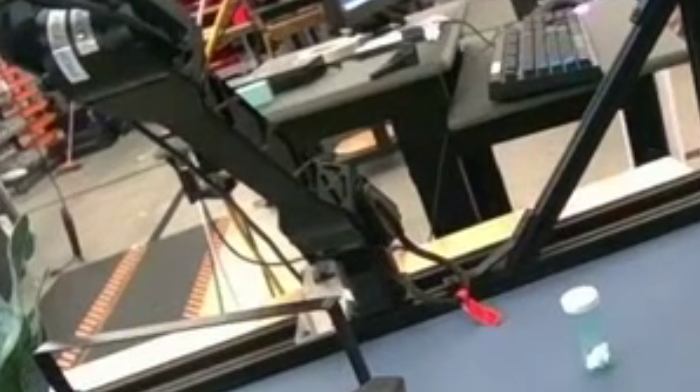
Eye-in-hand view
Compare the surface at (3, 26) with the surface at (543, 268): which one is closer to the camera?
Answer: the surface at (3, 26)
Compare the surface at (386, 315) with the surface at (179, 238): which one is closer to the camera?
Answer: the surface at (386, 315)
Compare the surface at (59, 257) with the surface at (614, 278): which one is closer to the camera?
Answer: the surface at (614, 278)
For this image, determine the depth of the surface at (280, 109).
Answer: 1165 mm
